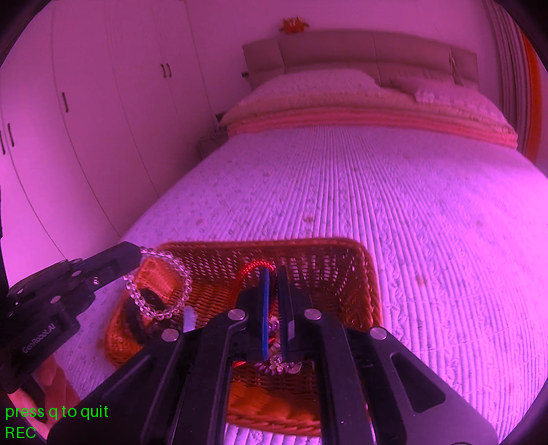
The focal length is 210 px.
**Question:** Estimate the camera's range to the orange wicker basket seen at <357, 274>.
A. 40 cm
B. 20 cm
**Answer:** B

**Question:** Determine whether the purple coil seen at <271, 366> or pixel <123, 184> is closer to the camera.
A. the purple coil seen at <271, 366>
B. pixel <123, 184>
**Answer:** A

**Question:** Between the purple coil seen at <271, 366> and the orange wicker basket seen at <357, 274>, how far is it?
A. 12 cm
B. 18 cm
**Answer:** A

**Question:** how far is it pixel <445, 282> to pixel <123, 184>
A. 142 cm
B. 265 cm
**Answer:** A

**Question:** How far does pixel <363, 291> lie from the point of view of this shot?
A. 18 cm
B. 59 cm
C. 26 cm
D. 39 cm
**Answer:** A

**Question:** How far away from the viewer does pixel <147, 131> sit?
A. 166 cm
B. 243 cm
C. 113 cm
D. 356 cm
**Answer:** C

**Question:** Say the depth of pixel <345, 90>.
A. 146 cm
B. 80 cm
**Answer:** B

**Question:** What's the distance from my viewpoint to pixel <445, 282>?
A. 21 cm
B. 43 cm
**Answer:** A

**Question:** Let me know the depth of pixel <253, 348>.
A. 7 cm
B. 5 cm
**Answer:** A

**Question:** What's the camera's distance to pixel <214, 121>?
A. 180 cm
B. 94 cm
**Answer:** A

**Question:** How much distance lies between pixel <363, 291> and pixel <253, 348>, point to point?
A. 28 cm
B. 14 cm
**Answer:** B

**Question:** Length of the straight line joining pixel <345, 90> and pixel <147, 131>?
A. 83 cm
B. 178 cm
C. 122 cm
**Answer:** C

